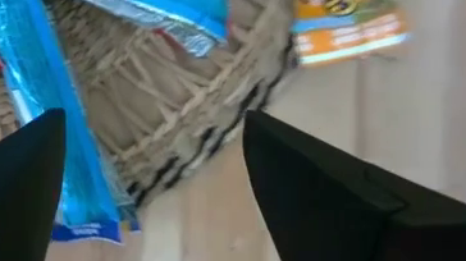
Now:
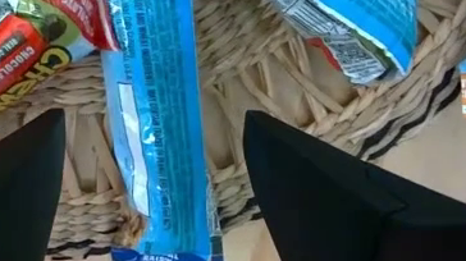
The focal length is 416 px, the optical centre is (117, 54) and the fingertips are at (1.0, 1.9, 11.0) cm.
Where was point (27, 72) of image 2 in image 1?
out of view
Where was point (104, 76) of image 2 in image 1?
[5, 88]
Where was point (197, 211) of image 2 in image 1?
[95, 180]
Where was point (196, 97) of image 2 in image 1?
[71, 90]
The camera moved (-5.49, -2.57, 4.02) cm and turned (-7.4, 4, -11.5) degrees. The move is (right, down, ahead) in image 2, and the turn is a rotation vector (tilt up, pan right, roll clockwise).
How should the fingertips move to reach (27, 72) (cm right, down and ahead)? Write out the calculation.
Match in image 1: out of view, so can't triangulate
Estimated depth ≈ 11.5 cm
Right of the camera = (x − centre x) × depth / focal length = (27 − 117) × 11.5 / 416 = -2.5 cm
Down from the camera = (y − centre y) × depth / focal length = (72 − 54) × 11.5 / 416 = 0.5 cm
Offset = (right, down, depth) − fingertips = (-2.5, 0.5, 11.5) − (1.0, 1.9, 11.0) = (-3.5, -1.4, 0.5) cm
Between the fingers? maybe
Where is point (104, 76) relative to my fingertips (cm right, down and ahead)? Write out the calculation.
Match in image 1: (5, 88)
Lens distortion: small
Corrected for the turn = (5, 88) rotated by (7.4, -4, 11.5) degrees = (-26, 8)
Shift in x = -26 − 104 = -130 px
Pixels from centre = -26 − 117 = -143 px
Depth = (focal length × move right − pixels from centre × move ahead) / shift = (416 × (-5.49) − (-143) × 4.02) / (-130) = (-2283.84 − (-574.86)) / (-130) = -1708.98 / (-130) = 13.1 cm
Right of the camera = (x − centre x) × depth / focal length = (104 − 117) × 13.1 / 416 = -0.4 cm
Down from the camera = (y − centre y) × depth / focal length = (76 − 54) × 13.1 / 416 = 0.7 cm
Offset = (right, down, depth) − fingertips = (-0.4, 0.7, 13.1) − (1.0, 1.9, 11.0) = (-1.4, -1.2, 2.1) cm
Between the fingers? no
